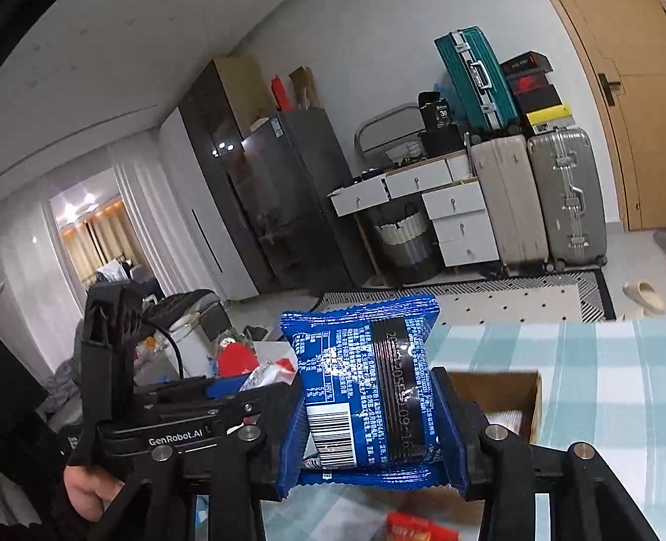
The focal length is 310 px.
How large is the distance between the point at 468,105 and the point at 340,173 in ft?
3.697

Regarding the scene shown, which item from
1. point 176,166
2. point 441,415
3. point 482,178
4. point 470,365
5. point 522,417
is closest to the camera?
point 441,415

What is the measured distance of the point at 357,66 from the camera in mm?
1873

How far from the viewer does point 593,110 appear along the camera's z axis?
1.156 meters

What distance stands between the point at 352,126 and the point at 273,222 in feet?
3.229

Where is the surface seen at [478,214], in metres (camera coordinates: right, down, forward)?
(0.783, -0.319, 1.509)

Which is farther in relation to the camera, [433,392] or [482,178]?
[482,178]

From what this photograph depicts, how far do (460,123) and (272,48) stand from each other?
1.831 metres

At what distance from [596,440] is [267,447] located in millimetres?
386

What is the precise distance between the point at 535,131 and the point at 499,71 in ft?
1.224

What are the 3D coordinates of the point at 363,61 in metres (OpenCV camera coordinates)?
(0.168, -1.531, 1.832)

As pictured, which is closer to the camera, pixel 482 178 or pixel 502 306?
pixel 502 306

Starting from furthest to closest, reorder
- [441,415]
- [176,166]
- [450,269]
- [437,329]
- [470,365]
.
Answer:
[176,166], [450,269], [437,329], [470,365], [441,415]

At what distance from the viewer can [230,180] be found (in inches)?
100.14

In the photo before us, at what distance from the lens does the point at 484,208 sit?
4.830ft

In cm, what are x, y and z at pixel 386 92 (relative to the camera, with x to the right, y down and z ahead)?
(33.5, -127.2, 187.0)

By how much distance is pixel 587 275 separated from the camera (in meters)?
1.147

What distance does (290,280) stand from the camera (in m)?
2.725

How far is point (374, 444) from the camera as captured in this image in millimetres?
86

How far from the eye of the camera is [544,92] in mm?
1102

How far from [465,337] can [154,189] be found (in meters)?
3.500

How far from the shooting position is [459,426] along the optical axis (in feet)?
0.233

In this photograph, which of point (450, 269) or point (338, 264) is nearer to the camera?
point (450, 269)
